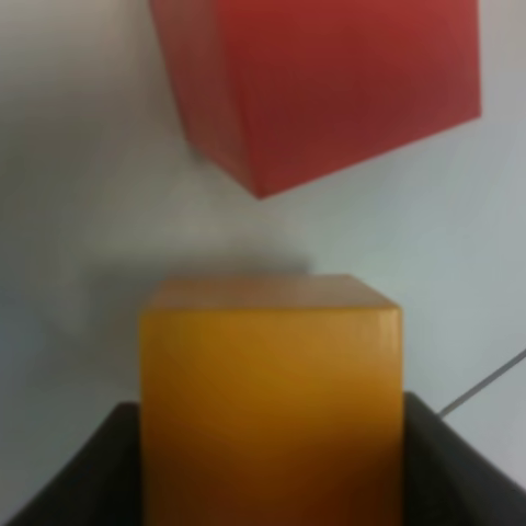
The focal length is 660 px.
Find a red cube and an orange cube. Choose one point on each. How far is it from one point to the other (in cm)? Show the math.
Red cube: pixel (323, 77), depth ≈ 9.6 cm
Orange cube: pixel (271, 396), depth ≈ 10.3 cm
Offset in the image plane ≈ 4.8 cm
Depth offset = 10.3 - 9.6 = 0.7 cm
Straight-line distance = √(offset in the image plane² + depth offset²) = √(4.8² + 0.7²) = 4.9 cm
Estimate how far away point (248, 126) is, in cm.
9.5
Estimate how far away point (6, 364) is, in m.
0.137
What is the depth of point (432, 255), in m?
0.171
